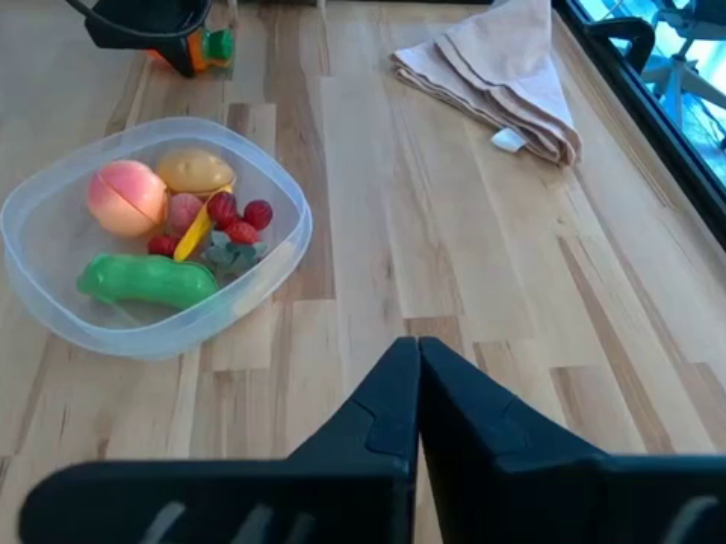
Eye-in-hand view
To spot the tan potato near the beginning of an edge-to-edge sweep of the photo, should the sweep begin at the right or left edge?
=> Left
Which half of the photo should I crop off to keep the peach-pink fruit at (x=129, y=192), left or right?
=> Right
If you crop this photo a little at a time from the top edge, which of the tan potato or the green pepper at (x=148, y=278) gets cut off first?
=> The tan potato
